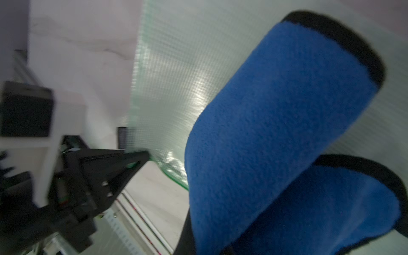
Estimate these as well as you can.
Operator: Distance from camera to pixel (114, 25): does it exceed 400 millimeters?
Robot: no
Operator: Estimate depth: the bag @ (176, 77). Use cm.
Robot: 16.6 centimeters or so.
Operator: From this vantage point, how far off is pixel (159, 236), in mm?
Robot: The depth is 278 millimeters.
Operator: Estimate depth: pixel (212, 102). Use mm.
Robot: About 98 millimeters.
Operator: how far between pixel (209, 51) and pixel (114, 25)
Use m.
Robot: Approximately 0.161 meters.
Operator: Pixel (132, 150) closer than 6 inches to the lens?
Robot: no
